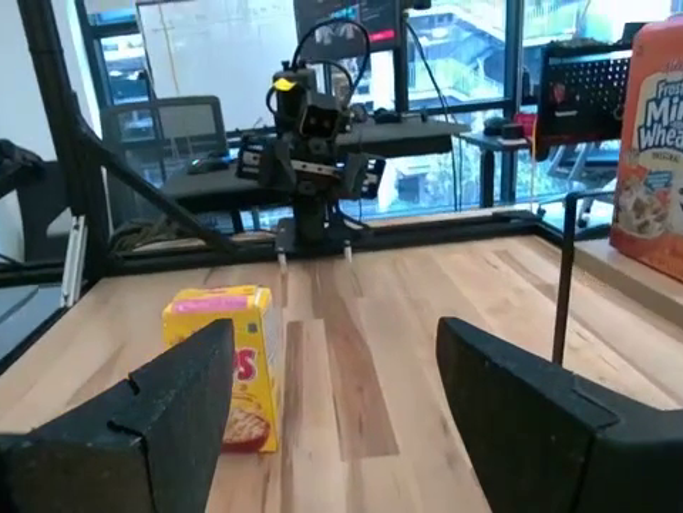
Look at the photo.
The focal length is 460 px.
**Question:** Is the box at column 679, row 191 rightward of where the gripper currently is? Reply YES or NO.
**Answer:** YES

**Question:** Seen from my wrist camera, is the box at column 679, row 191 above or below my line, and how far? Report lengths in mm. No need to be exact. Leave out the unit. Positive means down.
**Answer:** -7

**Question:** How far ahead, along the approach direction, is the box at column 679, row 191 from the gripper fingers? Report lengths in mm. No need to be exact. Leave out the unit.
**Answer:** 126

